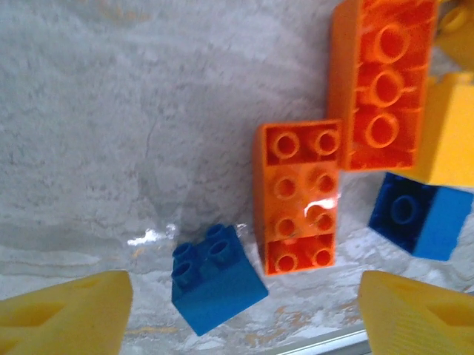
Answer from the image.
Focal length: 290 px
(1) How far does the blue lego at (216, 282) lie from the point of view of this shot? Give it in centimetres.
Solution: 10.8 cm
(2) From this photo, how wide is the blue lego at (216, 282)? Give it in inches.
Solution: 1.3 in
